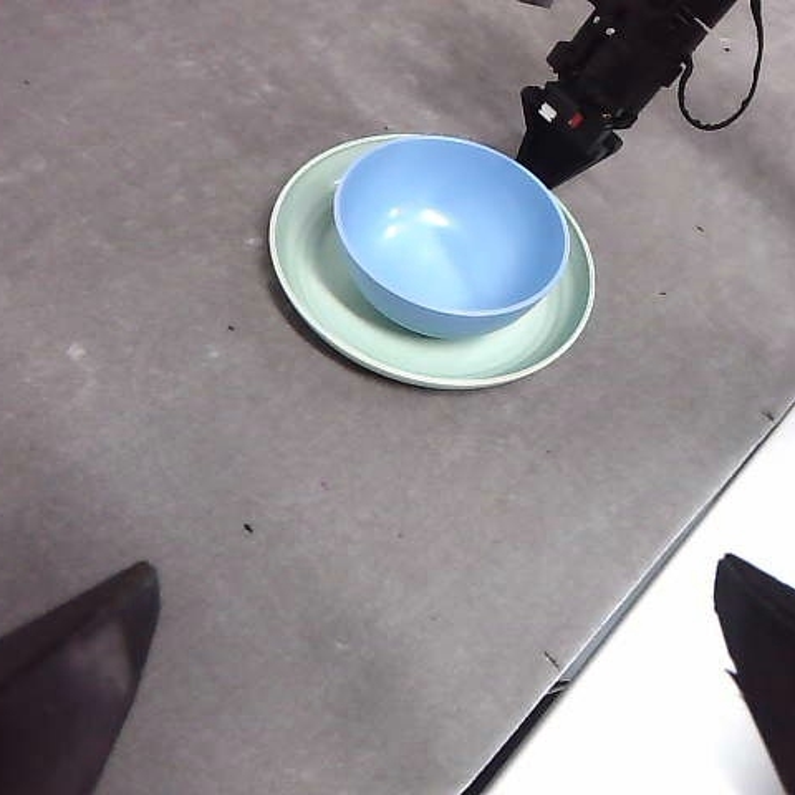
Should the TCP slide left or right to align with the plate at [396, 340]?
Left.
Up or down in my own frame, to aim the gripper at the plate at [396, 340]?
Down.
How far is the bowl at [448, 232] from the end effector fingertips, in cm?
40.0 centimeters.
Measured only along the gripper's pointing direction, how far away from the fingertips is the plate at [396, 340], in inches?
12.6 inches.
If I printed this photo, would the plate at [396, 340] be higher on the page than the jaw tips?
Yes.
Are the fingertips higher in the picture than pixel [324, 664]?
Yes.
